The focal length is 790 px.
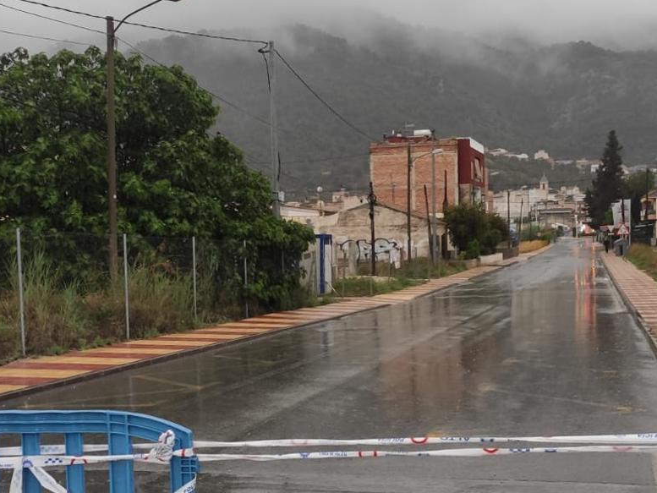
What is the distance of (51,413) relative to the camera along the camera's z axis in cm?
402

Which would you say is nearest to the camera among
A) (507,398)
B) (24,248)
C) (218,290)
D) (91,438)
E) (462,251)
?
(91,438)

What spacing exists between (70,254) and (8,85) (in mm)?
5318

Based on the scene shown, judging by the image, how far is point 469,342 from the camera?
51.4 feet

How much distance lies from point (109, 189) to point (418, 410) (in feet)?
35.7

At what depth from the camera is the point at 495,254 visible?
66.7m

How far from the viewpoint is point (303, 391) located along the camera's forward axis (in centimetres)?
1056

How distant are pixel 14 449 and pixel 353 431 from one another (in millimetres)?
4170

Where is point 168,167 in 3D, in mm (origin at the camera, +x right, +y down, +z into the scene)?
(-4170, -2080, 20961)

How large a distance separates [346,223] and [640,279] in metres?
33.9

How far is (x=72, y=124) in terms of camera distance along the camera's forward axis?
20.7m

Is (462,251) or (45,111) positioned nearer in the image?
(45,111)

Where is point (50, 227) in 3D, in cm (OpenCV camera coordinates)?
(-656, -46, 1908)

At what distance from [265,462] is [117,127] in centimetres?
1578

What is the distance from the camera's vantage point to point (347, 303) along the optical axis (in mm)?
27994

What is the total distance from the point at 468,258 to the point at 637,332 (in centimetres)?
4415

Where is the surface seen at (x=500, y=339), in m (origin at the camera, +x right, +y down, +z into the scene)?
(3.50, 1.90, 16.04)

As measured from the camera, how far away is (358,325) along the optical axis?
2068 centimetres

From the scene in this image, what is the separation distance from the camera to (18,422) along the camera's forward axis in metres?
4.02

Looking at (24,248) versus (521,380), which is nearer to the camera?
(521,380)

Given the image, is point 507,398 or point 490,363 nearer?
point 507,398

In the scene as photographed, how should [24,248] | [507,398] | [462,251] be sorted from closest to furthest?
[507,398]
[24,248]
[462,251]

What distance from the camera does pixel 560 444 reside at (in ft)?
23.8
